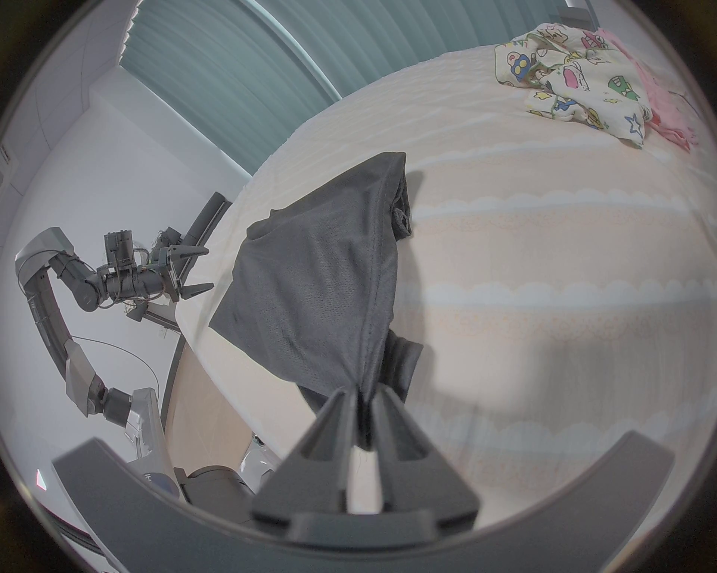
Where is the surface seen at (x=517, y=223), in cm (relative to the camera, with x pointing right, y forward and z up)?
(11.0, 10.7, 4.4)

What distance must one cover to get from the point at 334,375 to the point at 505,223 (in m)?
0.16

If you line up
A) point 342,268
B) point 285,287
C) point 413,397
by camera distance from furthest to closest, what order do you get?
point 285,287, point 342,268, point 413,397

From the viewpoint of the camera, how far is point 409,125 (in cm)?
24.6

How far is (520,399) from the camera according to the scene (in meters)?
0.07

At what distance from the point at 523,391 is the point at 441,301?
69 mm

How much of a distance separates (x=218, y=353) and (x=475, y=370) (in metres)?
0.32

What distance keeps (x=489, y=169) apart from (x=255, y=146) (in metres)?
2.47

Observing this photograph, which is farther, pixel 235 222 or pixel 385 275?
pixel 235 222

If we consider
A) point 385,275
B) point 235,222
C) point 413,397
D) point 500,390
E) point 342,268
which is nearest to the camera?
point 500,390

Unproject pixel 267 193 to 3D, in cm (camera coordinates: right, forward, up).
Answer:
(-25.9, 49.4, 26.8)

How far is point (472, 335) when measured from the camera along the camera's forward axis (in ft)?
0.32

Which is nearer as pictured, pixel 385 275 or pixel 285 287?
pixel 385 275

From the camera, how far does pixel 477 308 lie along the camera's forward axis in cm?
10.2

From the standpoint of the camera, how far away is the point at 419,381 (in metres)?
0.10

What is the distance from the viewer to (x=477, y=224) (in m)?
0.12

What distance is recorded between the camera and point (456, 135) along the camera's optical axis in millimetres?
177

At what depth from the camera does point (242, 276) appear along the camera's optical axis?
9.91 inches

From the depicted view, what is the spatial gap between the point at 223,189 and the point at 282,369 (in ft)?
8.43

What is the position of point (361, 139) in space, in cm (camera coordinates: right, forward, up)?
(0.6, 31.6, 28.2)

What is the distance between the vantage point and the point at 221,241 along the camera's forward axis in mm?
575

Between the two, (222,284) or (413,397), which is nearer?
(413,397)

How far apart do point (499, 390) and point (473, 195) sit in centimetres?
14.2
